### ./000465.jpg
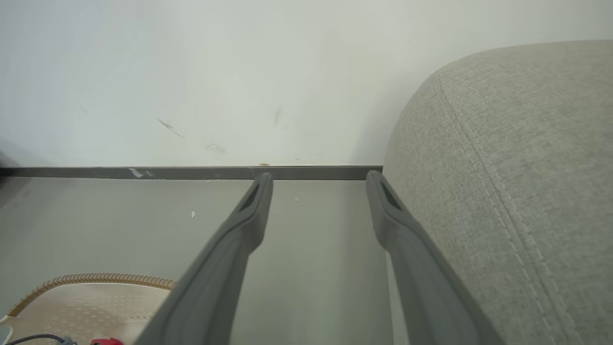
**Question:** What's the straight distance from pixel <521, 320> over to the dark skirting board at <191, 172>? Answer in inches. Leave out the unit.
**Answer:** 25.5

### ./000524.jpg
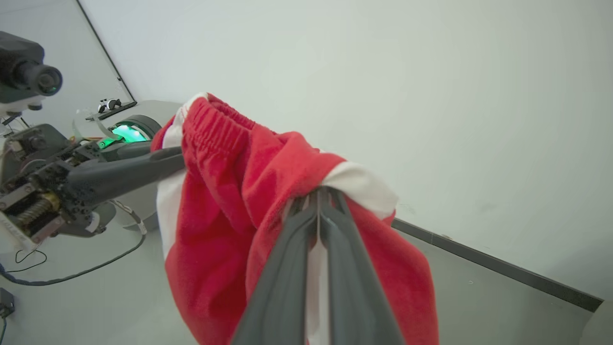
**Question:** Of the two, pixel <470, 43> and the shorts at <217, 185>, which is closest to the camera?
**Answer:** shorts at <217, 185>

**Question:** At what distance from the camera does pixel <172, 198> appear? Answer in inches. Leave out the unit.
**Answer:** 4.9

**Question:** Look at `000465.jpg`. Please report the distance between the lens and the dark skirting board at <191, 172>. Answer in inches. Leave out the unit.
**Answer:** 24.1

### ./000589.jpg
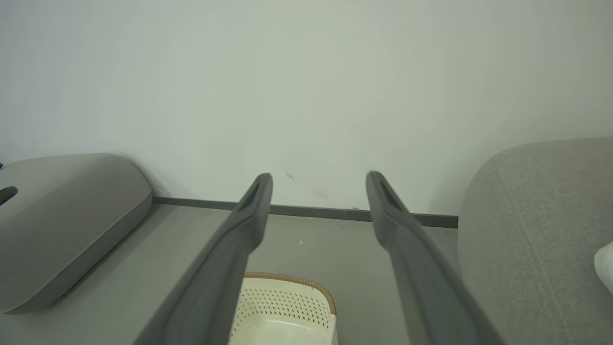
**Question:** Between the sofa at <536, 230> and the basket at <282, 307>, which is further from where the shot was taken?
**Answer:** basket

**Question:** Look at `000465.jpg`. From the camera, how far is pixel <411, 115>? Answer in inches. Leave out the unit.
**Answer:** 9.4

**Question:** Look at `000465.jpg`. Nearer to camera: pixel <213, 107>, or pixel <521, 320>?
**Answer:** pixel <521, 320>

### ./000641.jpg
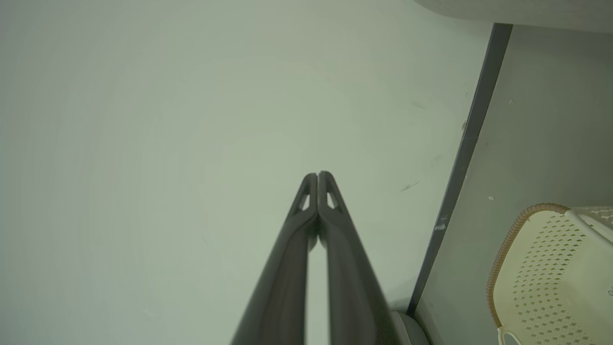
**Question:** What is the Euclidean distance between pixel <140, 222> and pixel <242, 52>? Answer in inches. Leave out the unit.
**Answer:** 16.0

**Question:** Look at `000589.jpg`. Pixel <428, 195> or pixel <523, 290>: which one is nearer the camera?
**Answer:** pixel <523, 290>

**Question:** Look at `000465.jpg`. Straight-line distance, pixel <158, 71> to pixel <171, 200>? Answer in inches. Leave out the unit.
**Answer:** 12.5

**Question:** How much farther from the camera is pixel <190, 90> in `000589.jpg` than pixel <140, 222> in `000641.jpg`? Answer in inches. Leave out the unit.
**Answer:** 6.2

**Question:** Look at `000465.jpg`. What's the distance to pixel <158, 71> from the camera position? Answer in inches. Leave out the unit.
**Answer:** 16.0

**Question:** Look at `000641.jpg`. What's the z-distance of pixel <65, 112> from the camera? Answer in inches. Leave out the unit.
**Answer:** 14.9

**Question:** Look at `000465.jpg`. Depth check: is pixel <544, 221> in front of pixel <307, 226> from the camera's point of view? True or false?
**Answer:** True

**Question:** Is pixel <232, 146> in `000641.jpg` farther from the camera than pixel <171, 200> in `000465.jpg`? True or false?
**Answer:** False

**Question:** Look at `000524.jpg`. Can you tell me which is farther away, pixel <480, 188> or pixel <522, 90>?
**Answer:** pixel <480, 188>

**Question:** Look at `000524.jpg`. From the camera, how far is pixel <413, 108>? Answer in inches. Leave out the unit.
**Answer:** 18.6

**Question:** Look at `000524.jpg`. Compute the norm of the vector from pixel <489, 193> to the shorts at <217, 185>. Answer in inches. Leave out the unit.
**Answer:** 20.1

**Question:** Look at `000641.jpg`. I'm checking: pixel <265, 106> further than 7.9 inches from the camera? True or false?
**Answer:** True

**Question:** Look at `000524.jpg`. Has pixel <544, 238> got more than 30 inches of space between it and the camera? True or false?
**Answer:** False

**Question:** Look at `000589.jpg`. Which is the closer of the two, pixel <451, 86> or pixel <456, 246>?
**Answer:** pixel <451, 86>

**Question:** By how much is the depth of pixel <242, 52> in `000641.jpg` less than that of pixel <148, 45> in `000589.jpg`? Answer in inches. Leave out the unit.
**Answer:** 8.5

